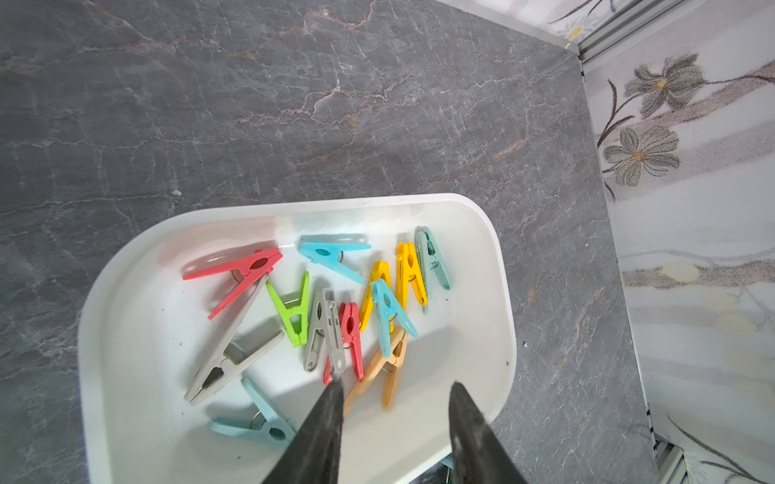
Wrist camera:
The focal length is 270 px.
How far are the gripper fingertips from the beige peg at [391, 360]?
A: 20.3 cm B: 13.0 cm
Answer:
B
